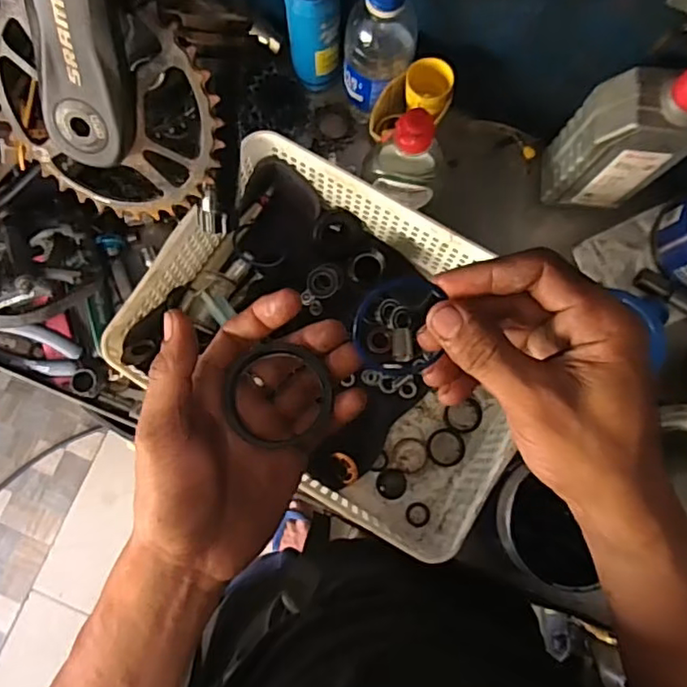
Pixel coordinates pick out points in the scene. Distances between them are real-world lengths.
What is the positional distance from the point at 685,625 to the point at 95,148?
15.29 inches

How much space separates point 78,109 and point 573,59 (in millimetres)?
419

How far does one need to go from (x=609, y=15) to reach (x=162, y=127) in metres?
0.357

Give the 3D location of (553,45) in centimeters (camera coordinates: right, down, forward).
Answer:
(17.9, -25.6, 51.6)

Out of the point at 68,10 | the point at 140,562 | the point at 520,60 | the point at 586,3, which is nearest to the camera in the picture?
the point at 68,10

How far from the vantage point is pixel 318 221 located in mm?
576

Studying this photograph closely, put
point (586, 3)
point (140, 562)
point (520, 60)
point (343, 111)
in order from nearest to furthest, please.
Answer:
point (140, 562) → point (586, 3) → point (520, 60) → point (343, 111)

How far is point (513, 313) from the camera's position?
29.3cm

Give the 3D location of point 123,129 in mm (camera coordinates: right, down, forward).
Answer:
(-117, -114, 314)

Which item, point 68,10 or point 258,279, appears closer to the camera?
point 68,10

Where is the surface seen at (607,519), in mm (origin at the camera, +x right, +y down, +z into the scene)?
(120, 79, 276)

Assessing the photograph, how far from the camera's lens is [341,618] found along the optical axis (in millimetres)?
396

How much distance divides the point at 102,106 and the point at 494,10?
1.170 feet

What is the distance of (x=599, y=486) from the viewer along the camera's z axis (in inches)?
10.47

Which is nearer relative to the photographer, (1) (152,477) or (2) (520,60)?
(1) (152,477)

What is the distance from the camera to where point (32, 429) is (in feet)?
4.482

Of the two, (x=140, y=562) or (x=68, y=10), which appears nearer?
(x=68, y=10)

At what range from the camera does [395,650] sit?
0.340m

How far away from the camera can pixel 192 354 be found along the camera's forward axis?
0.299 metres

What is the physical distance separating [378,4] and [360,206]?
0.161 metres

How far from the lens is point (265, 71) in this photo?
23.37 inches

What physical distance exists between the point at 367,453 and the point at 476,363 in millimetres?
285

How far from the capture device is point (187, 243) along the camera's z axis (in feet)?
1.734
